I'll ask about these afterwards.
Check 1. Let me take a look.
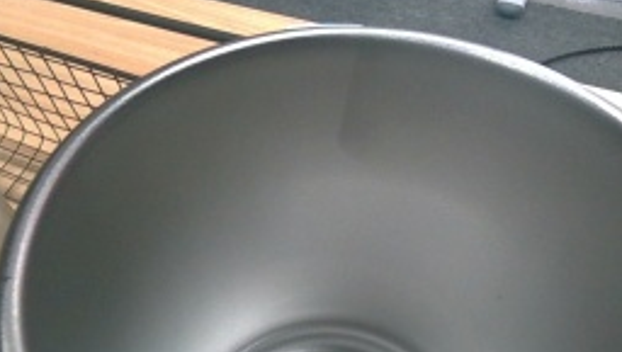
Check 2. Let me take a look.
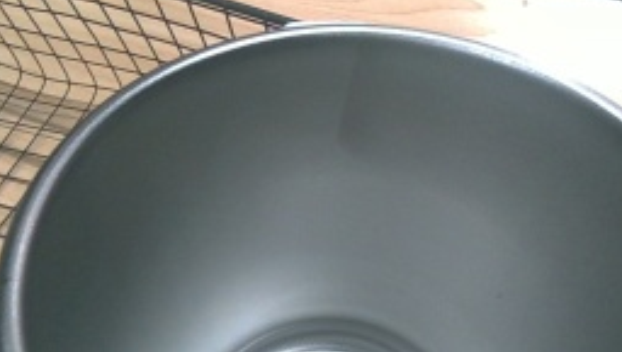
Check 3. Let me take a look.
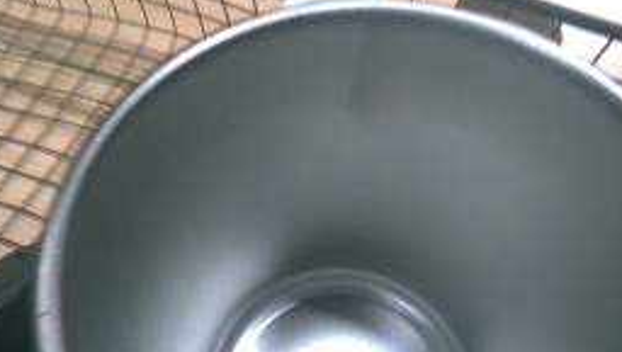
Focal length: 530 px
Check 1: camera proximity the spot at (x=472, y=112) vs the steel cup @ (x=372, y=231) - the spot at (x=472, y=112)
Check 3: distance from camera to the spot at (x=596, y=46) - 9 in
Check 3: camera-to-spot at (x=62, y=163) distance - 8 in
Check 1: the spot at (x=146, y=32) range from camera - 14 in
